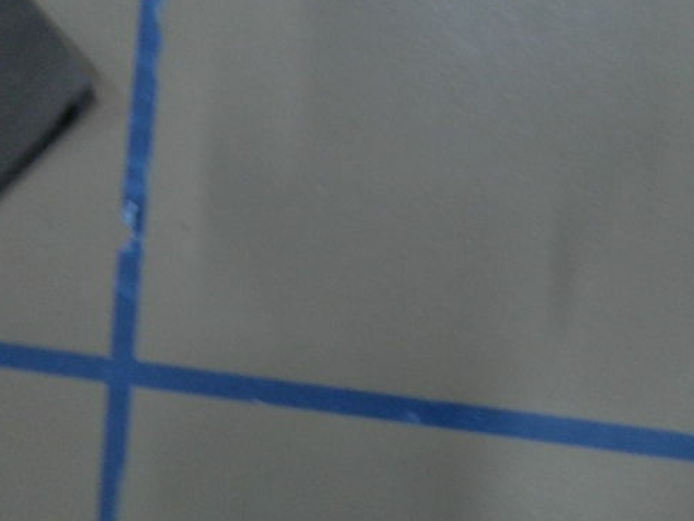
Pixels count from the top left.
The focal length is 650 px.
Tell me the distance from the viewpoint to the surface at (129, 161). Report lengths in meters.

0.261

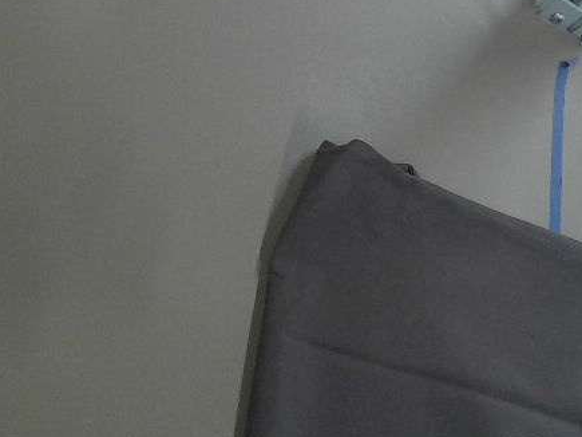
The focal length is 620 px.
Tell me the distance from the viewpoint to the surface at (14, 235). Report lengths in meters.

0.269

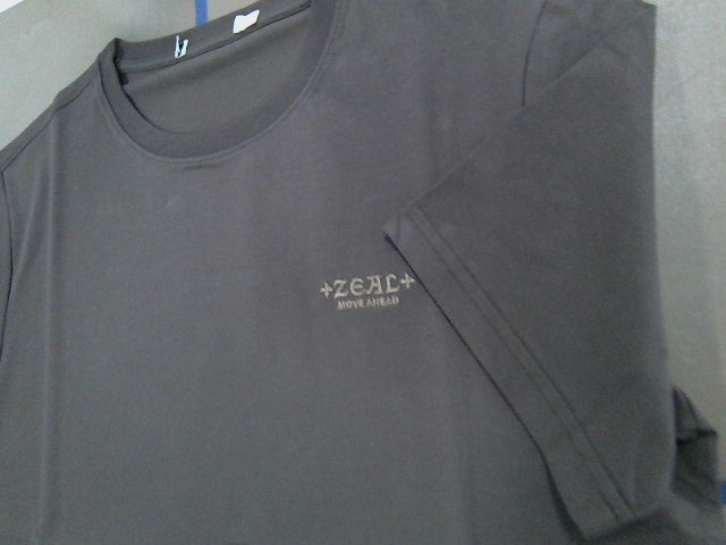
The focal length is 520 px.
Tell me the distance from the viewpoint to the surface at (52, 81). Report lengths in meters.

0.417

